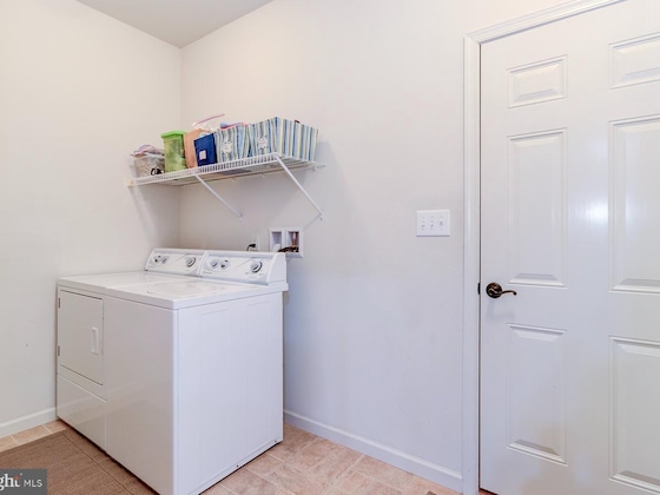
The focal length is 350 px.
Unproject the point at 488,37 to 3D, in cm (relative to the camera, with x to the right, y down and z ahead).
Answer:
(64, -85, 140)

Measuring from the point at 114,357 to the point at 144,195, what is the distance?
1326mm

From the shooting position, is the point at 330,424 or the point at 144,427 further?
the point at 330,424

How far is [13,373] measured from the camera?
6.70 ft

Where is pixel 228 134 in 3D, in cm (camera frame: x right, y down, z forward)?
(-55, -61, 194)

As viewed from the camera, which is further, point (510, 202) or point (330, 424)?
point (330, 424)

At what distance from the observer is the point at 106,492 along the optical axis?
1.53 m

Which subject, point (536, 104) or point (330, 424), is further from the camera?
point (330, 424)

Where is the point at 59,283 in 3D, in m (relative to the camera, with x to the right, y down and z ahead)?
(-1.56, 0.21, 2.11)

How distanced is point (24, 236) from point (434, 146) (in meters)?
2.26

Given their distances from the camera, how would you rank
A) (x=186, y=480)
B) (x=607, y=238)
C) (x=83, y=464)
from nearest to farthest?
(x=607, y=238) → (x=186, y=480) → (x=83, y=464)

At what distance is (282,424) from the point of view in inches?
74.3

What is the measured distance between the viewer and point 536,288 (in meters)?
1.34

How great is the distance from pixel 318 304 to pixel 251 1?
6.19 ft

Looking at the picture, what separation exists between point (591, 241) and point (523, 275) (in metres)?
0.26

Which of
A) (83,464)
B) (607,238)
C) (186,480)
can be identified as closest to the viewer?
(607,238)

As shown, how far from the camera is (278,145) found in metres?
1.72

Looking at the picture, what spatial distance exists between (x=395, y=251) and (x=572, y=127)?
84cm

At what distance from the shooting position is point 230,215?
7.98 ft

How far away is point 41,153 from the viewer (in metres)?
2.11

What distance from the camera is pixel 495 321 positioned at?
56.3 inches

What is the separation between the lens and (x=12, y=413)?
203 centimetres

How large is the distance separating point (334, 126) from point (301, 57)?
0.50 metres
